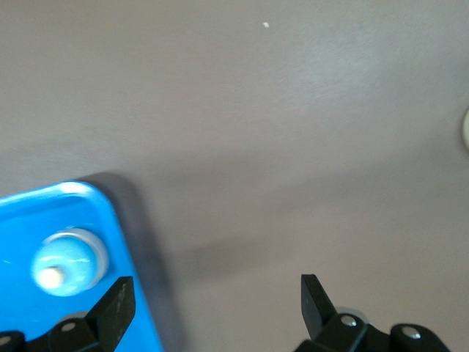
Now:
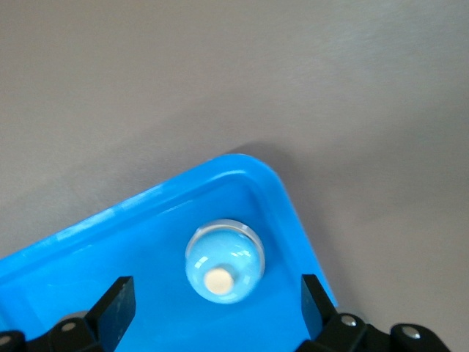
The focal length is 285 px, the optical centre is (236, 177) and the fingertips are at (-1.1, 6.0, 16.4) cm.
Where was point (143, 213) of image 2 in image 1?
out of view
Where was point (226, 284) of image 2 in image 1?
[56, 282]
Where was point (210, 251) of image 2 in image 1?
[51, 253]
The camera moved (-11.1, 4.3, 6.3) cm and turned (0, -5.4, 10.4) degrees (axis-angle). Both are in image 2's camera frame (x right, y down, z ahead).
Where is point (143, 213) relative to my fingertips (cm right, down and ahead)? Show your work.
In image 1: out of view, so can't triangulate
Depth ≈ 21.3 cm
Right of the camera = (x − centre x) × depth / focal length = (143 − 236) × 21.3 / 285 = -7.0 cm
Down from the camera = (y − centre y) × depth / focal length = (213 − 177) × 21.3 / 285 = 2.7 cm
Offset = (right, down, depth) − fingertips = (-7.0, 2.7, 21.3) − (-1.1, 6.0, 16.4) = (-5.9, -3.3, 4.9) cm
Would closing now pinch that exact spot? no
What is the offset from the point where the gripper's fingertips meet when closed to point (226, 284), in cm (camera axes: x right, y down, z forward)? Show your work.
In image 1: (56, 282)
Lens distortion: small
With the camera's turn undone = (56, 282) rotated by (0, 5.4, -10.4) degrees = (112, 304)
Parallax in x = 112 − 226 = -114 px
Pixels from centre = 112 − 236 = -124 px
Depth = (focal length × move right − pixels from centre × move ahead) / parallax = (285 × (-11.1) − (-124) × 6.3) / (-114) = (-3163.5 − (-781.2)) / (-114) = -2382.3 / (-114) = 20.9 cm
Right of the camera ≈ -0.7 cm
Down from the camera ≈ 8.0 cm
Offset = (right, down, depth) − fingertips = (-0.7, 8.0, 20.9) − (-1.1, 6.0, 16.4) = (0.4, 2.0, 4.5) cm
Would closing now pinch that exact spot? no
